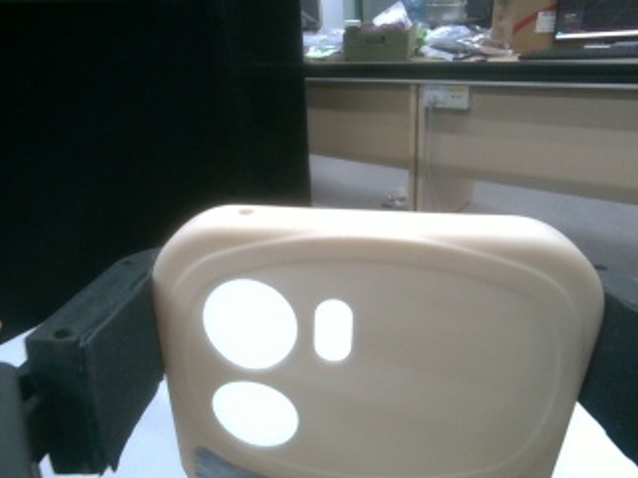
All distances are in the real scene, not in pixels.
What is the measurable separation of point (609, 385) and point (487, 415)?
0.022 m

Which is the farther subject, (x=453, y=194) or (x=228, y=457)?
(x=453, y=194)

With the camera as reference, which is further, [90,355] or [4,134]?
[4,134]

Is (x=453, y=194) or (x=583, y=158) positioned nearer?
(x=583, y=158)

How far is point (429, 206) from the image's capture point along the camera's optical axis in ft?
6.048

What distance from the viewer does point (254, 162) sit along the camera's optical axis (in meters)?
1.578

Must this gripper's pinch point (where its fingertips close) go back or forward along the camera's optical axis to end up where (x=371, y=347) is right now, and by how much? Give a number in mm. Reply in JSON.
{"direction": "back", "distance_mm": 31}

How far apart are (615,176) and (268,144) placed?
44.85 inches

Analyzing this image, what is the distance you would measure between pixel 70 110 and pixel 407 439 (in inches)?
45.53

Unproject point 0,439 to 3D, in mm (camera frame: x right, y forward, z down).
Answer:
(-39, 53, 25)

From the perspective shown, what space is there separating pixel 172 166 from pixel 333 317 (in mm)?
1352

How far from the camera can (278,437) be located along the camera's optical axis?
8.9 cm

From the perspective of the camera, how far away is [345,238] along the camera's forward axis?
7.5 centimetres

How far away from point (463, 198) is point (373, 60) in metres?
0.849

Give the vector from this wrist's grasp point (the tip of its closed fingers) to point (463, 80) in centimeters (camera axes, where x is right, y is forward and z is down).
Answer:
(33.9, 92.8, -38.8)

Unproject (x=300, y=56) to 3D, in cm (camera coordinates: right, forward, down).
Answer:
(-5.8, 131.8, -55.7)

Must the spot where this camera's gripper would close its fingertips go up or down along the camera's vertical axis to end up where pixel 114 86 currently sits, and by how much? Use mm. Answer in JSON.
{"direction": "up", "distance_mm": 403}

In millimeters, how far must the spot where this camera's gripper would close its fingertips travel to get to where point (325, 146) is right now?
1948

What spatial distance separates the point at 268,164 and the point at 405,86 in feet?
1.989

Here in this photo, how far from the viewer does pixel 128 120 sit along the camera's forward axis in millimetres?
1163

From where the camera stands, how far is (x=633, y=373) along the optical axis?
7.4cm

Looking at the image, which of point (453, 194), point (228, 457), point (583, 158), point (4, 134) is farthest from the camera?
point (453, 194)

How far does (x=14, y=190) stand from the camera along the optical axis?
924mm

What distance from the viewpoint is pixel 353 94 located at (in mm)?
1801

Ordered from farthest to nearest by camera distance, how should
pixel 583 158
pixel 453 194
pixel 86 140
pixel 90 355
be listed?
pixel 453 194 → pixel 583 158 → pixel 86 140 → pixel 90 355

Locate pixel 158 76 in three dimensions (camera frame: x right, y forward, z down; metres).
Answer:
(-0.460, 1.233, -0.467)

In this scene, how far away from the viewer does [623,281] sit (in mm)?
81
